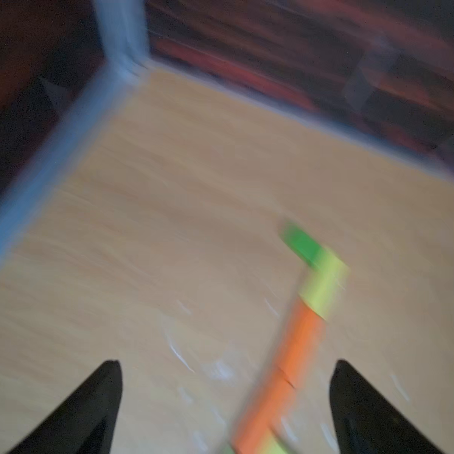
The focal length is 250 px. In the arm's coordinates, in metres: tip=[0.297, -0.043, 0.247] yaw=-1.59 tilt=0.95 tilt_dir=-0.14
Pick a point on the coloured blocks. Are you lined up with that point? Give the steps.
Coloured blocks: at (296, 353)
Spot straight below the gripper: (187, 370)
Offset right in the image ≈ 0.138 m
Offset up in the image ≈ 0.018 m
Image right, in the arm's axes = (cos(yaw), sin(yaw)) = (cos(-1.59), sin(-1.59)) = (-0.019, -1.000)
Image up, in the arm's axes = (-sin(yaw), cos(yaw)) = (1.000, -0.019)
Move = offset right · image right + offset up · image up = 0.138 · (-0.019, -1.000) + 0.018 · (1.000, -0.019) = (0.015, -0.138) m
New position = tip + move = (0.297, -0.043) + (0.015, -0.138) = (0.312, -0.181) m
Length of the move = √(0.015² + (-0.138)²) = 0.139 m
Lined up (within 0.02 m)? 0.139 ≥ 0.02, so no
